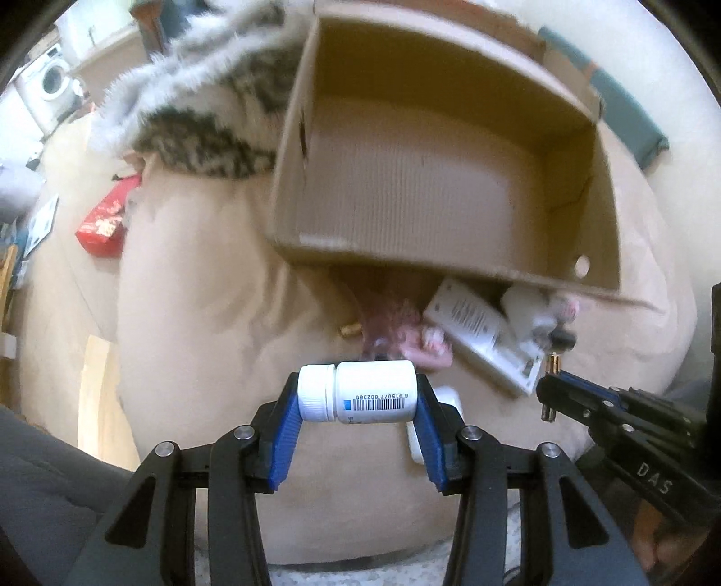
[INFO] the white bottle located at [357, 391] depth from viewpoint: 97 mm
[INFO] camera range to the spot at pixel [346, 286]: 214 mm
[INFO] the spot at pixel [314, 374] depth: 102 mm
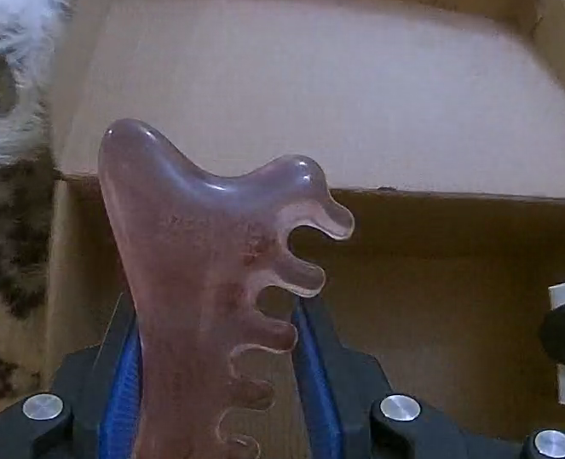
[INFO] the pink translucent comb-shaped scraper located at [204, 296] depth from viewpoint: 107 mm
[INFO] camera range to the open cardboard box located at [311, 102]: 231 mm
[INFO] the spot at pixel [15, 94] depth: 234 mm
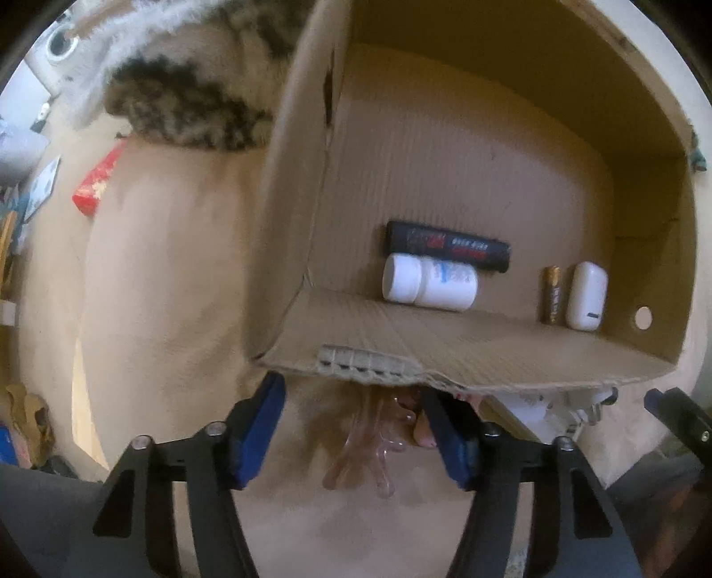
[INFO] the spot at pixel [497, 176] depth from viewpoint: 147 mm
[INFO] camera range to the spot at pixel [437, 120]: 137 mm
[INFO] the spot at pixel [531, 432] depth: 132 mm
